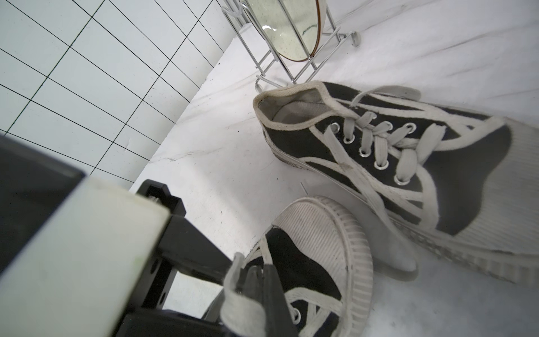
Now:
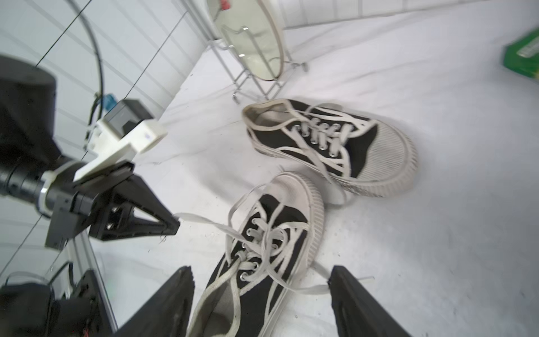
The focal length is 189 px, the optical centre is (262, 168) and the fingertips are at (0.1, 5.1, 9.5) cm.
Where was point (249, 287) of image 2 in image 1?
out of view
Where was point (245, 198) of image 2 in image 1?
[254, 222]
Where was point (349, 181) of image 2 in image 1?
[433, 237]
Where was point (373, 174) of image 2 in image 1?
[500, 238]
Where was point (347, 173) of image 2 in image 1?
[430, 222]
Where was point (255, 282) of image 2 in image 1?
out of view
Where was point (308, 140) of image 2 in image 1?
[352, 150]
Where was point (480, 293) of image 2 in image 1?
out of view
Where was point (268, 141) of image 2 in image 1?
[288, 146]
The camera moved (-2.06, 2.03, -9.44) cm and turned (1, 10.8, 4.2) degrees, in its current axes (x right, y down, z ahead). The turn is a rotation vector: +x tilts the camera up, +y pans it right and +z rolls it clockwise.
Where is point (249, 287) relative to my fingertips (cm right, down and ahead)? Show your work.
Same point in image 1: out of view, so can't triangulate
Estimated depth ≈ 20.8 cm
Right of the camera ≈ -1.4 cm
Down from the camera ≈ 12.3 cm
From the fingertips = (right, down, depth) - fingertips = (-1.4, 12.3, 20.8) - (0.1, 5.1, 9.5) = (-1.5, 7.2, 11.3) cm
Between the fingers? no
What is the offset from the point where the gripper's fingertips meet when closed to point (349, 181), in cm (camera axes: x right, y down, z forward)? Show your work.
Same point in image 1: (433, 237)
Lens distortion: small
With the camera's turn undone = (433, 237) rotated by (-1, -10.8, -4.2) degrees = (382, 221)
Parallax in y = 221 - 181 = 40 px
Pixels from centre = 221 - 168 = 53 px
Depth = (focal length · move down - pixels from centre · move ahead) / parallax = (189 · 2.03 - 53 · (-9.44)) / 40 = (383.67 - (-500.32)) / 40 = 883.99 / 40 = 22.1 cm
Right of the camera = (x - centre x) · depth / focal length = (349 - 262) · 22.1 / 189 = 10.2 cm
Down from the camera = (y - centre y) · depth / focal length = (181 - 168) · 22.1 / 189 = 1.5 cm
From the fingertips = (right, down, depth) - fingertips = (10.2, 1.5, 22.1) - (0.1, 5.1, 9.5) = (10.1, -3.6, 12.6) cm
Between the fingers? no
